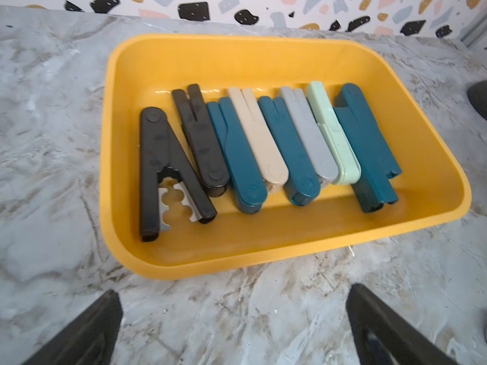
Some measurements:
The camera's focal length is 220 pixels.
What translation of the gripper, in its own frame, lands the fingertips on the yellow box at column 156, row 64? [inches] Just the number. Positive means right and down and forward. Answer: -3.4, -2.9, 9.0
